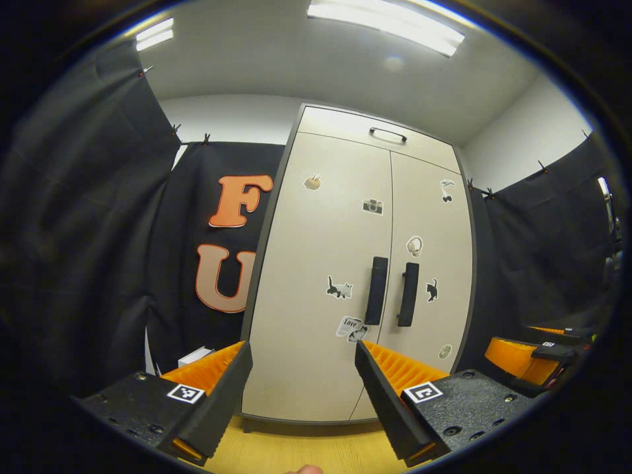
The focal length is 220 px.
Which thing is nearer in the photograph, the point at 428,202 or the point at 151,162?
the point at 428,202

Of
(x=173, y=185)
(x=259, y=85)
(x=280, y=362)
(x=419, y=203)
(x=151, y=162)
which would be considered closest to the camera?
(x=280, y=362)

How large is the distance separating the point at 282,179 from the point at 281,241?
6.26 inches

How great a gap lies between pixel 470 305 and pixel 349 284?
34.3cm

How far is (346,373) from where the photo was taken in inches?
13.63

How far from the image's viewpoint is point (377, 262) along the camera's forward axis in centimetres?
38.3

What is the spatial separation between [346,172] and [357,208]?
10.4 centimetres

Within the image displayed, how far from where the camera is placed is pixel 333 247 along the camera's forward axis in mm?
414

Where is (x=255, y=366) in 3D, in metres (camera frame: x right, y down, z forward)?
(-0.114, 0.287, 0.327)

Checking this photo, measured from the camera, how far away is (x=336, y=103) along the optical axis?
6.479 ft

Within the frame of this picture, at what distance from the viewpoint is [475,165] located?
1.939 metres

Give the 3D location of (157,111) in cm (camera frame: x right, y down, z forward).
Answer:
(-77.5, -72.1, 63.8)

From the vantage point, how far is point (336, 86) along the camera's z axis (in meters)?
1.720

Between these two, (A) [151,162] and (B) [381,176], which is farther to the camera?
(A) [151,162]

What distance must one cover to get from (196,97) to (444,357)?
3.114m

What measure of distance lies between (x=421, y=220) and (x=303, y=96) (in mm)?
2335

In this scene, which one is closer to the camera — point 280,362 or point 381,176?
point 280,362

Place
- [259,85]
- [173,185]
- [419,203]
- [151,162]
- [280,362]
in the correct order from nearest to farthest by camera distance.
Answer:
[280,362] < [419,203] < [151,162] < [173,185] < [259,85]

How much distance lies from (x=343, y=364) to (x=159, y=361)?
3.276ft

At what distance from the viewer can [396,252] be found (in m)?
0.428

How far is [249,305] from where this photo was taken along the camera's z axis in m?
0.362

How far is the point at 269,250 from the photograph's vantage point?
0.395 m

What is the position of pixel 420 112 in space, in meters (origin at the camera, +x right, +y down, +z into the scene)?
(1.223, -1.626, 1.818)
